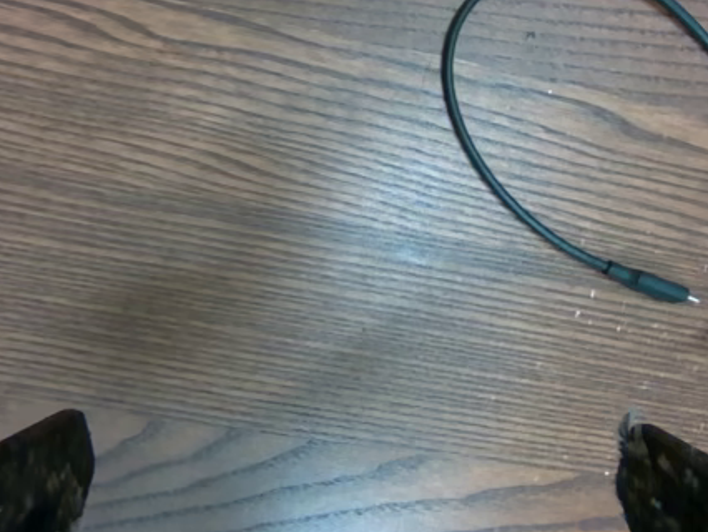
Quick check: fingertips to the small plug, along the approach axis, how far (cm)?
12.9
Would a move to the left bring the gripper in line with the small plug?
No.
